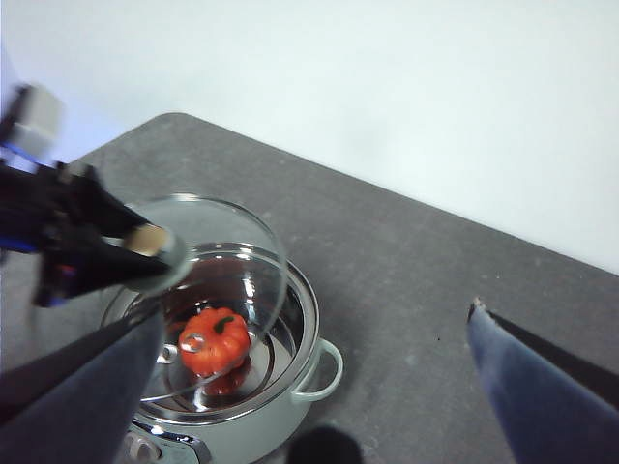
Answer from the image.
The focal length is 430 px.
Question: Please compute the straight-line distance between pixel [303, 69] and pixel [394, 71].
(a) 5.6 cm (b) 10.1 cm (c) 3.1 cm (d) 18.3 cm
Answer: d

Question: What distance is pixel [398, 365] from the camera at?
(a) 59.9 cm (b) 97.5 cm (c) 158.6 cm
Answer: a

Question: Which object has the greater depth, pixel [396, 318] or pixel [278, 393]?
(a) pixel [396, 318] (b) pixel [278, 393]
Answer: a

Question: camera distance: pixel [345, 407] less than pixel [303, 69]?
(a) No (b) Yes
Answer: b

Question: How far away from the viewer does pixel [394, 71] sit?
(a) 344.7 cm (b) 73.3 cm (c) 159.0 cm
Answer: b

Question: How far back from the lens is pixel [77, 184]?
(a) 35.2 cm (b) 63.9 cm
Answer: a

